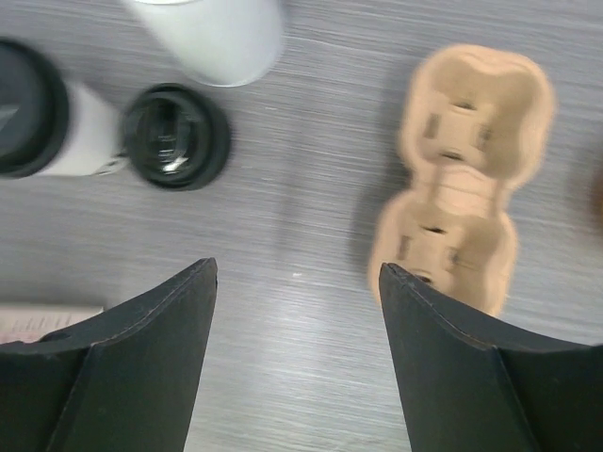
Input: Side offset from my fingertips to the tan pulp carrier at column 480, row 103? Roughly is fine.
Output: right: 149 mm
Input: State the lateral offset of the black lid at column 176, row 132 with respect to the gripper tips. Roughly is fine.
Output: left: 99 mm
Input: In this picture, how far from the camera is the black lid at column 176, row 132? Roughly is fine.
Output: 294 mm
Input: How far forward of the tool tip is the tan pulp carrier at column 480, row 103, along the tool axis? Roughly is fine.
Output: 191 mm
